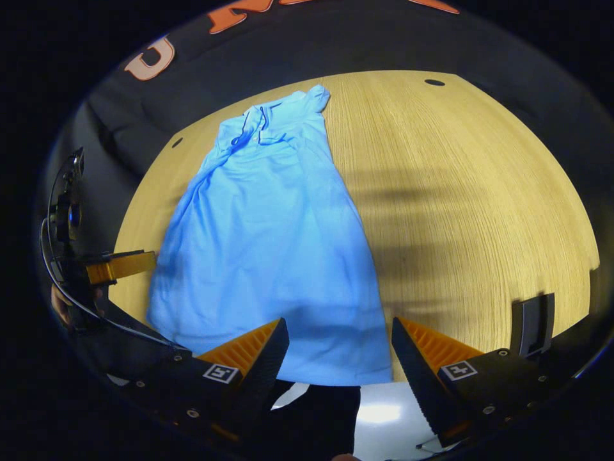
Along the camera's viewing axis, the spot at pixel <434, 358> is 7.0 cm out.
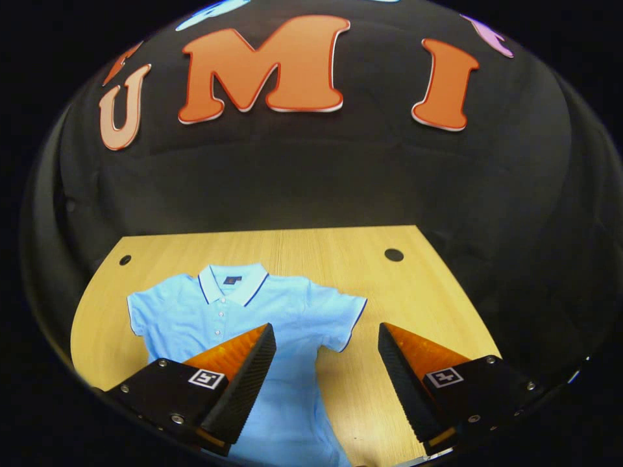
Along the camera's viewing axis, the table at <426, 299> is 36.6 cm out.
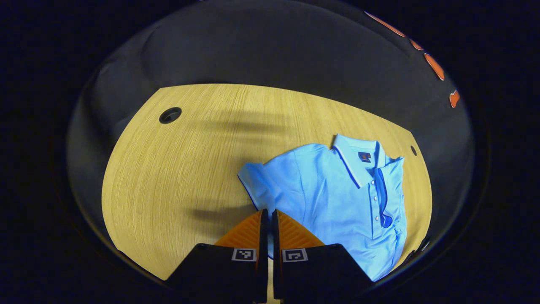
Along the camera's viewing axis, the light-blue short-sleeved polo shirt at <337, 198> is 19.1 cm out.
